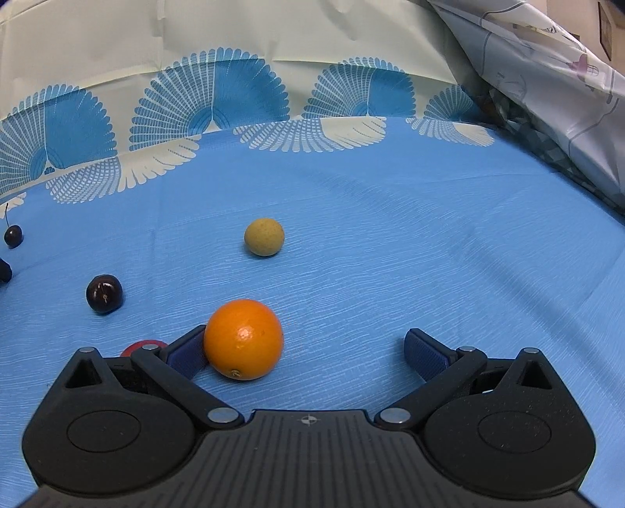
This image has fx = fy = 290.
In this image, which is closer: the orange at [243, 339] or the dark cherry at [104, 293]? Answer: orange
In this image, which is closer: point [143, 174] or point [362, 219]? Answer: point [362, 219]
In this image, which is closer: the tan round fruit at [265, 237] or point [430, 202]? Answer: tan round fruit at [265, 237]
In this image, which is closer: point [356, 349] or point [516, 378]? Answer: point [516, 378]
